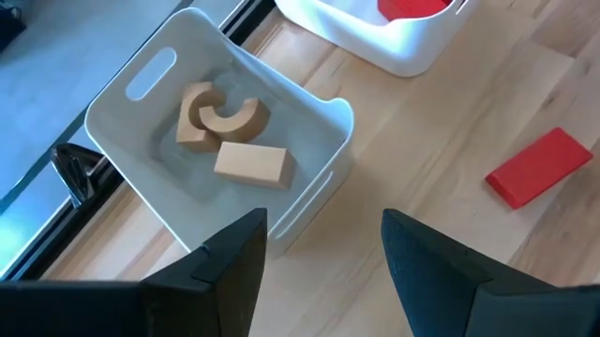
Operator: How wide do my fingers need to spread to hold the plain wood block at (x=253, y=164)? I need it in centimeters.
Robot: Approx. 3.3 cm
Operator: Find the distance between the red block at (x=555, y=155) and the camera. I need it in centimeters.
Robot: Approx. 21.6 cm
Operator: The red block at (x=555, y=155) less wide than 1 cm? (Y/N)
Robot: N
Operator: Estimate, in the real 3D scene, the distance from the plain wooden half-round block at (x=238, y=127) to the red block at (x=555, y=155). I need it in centimeters.
Robot: Approx. 24.7 cm
Operator: How much length does the red block at (x=555, y=155) have? I need it in centimeters.
Robot: Approx. 6.4 cm
Operator: What is the maximum extent of the plain wood block at (x=253, y=164)? I need it in centimeters.
Robot: Approx. 6.8 cm
